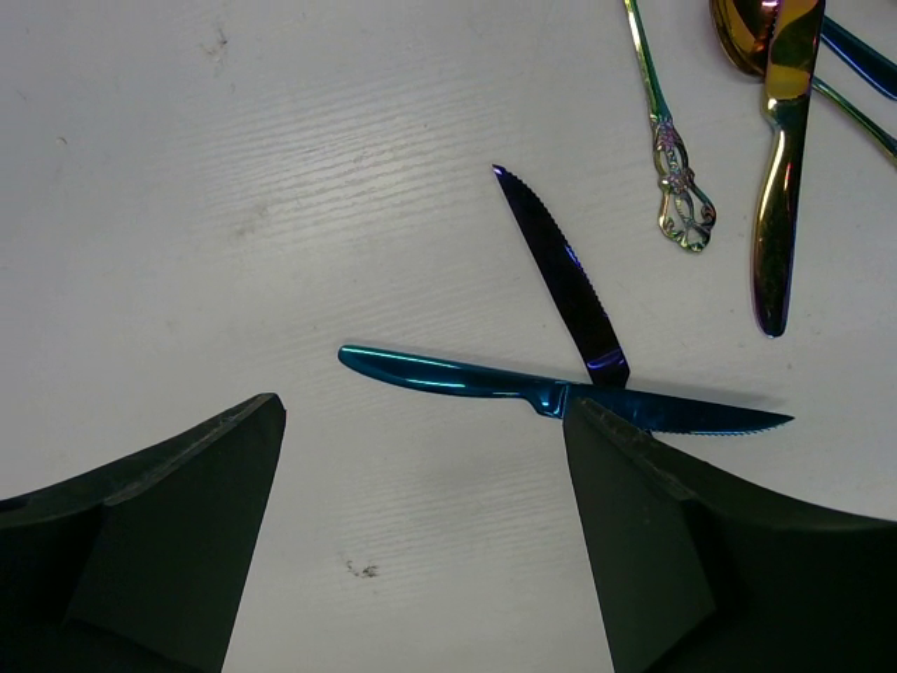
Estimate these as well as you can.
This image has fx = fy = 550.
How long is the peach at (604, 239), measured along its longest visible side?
No peach in view, so I can't say.
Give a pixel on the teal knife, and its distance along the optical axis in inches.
(449, 376), 10.6 inches
